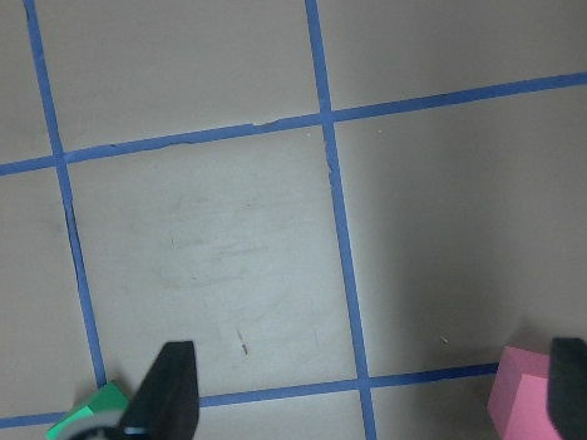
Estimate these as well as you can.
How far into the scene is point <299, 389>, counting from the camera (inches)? 20.9 inches
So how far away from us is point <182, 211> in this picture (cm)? 52.0 centimetres
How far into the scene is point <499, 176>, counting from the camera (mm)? 482 millimetres
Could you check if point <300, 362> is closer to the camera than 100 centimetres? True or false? true
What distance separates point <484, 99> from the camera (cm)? 47.5 centimetres
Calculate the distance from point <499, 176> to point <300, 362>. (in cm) 23.8 centimetres
